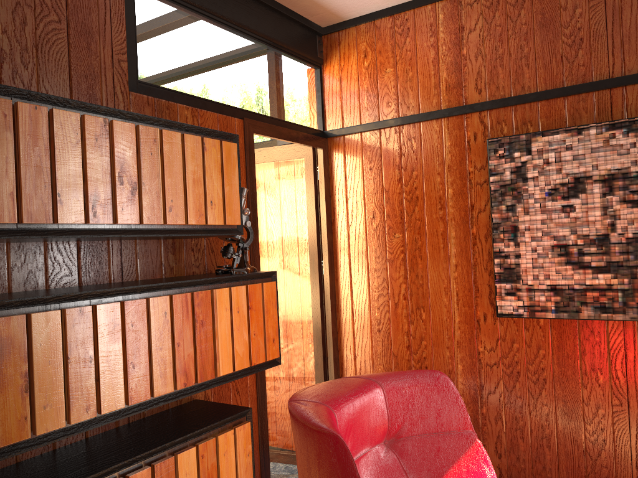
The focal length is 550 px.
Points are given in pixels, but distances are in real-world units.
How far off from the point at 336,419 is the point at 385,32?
2.43 metres

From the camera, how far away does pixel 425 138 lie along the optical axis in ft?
9.59

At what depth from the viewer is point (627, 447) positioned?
2.44 m

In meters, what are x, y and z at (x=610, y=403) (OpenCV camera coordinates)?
(1.30, 0.73, 2.47)

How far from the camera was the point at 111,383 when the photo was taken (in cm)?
159

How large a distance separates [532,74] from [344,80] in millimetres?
1041

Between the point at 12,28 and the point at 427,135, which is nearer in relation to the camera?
the point at 12,28

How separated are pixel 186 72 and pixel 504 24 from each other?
1.54 meters

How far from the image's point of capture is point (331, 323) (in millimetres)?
3187

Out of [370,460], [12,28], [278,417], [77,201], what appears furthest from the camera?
[278,417]

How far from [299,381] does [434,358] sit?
84 centimetres

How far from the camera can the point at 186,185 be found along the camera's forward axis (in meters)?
1.87

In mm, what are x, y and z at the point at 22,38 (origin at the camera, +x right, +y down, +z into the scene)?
(-938, -633, 1745)

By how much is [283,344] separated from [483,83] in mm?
1840

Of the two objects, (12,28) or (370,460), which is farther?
(12,28)

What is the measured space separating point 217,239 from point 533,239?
4.77ft

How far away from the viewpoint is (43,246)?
1.77 meters

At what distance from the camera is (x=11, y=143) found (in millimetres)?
1384

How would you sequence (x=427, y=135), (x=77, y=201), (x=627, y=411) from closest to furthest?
(x=77, y=201) < (x=627, y=411) < (x=427, y=135)

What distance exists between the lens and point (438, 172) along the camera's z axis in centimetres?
288

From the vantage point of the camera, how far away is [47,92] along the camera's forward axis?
1.81 m

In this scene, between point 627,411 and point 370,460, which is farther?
point 627,411

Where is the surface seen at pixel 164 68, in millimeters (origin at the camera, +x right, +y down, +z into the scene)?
(-634, -698, 2262)
